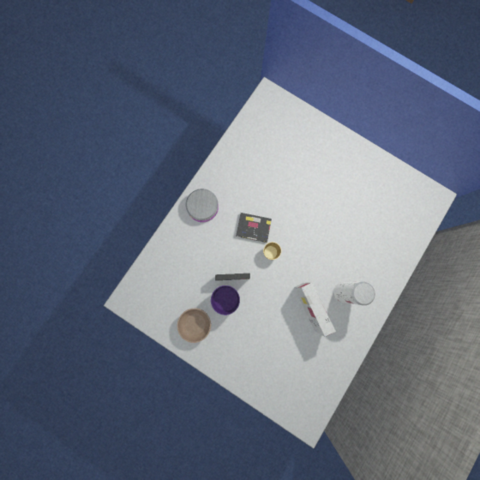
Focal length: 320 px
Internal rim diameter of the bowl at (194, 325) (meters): 0.077
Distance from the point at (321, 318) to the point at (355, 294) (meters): 0.096
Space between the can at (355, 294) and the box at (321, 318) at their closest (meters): 0.058
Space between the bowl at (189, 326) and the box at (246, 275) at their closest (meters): 0.079
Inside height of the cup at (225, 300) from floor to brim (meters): 0.061
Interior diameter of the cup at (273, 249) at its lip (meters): 0.044
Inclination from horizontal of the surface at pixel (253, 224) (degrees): 0
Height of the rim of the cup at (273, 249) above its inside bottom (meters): 0.037
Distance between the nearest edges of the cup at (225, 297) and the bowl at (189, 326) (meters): 0.023
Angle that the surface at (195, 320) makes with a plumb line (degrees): 90
